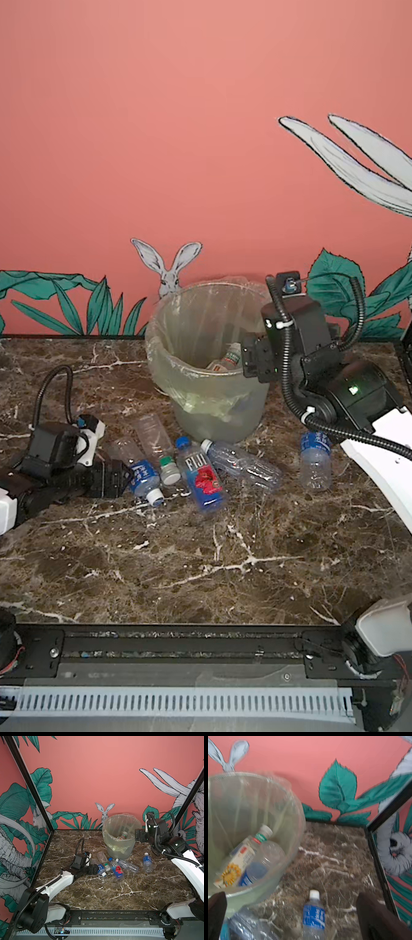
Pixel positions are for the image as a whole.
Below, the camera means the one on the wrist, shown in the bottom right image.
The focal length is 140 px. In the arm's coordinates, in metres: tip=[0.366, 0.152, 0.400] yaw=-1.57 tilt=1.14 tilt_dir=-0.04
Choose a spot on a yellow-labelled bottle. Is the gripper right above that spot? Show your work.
Yellow-labelled bottle: pixel (243, 858)
Where the gripper would land: (277, 930)
Offset right in the picture ≈ -0.101 m
Offset up in the picture ≈ 0.139 m
Picture right, in the arm's axes = (cos(yaw), sin(yaw)) = (cos(-1.57), sin(-1.57)) = (0.001, -1.000)
Picture up, in the arm's axes = (-sin(yaw), cos(yaw)) = (1.000, 0.001)
Move = offset right × picture right + offset up × picture up = -0.101 × (0.001, -1.000) + 0.139 × (1.000, 0.001) = (0.139, 0.101) m
Target = tip + move = (0.366, 0.152) + (0.139, 0.101) = (0.505, 0.253) m
Length of the move = √(0.139² + 0.101²) = 0.172 m
Lined up (within 0.02 m)? 0.172 ≥ 0.02, so no
